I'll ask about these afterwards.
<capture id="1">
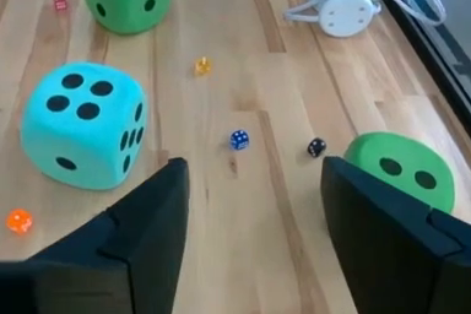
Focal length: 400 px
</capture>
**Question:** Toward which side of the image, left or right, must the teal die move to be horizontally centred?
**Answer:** right

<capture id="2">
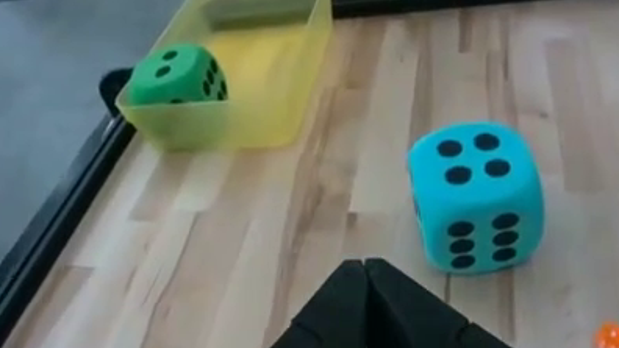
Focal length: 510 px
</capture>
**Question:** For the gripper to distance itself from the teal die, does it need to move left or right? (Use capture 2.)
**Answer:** left

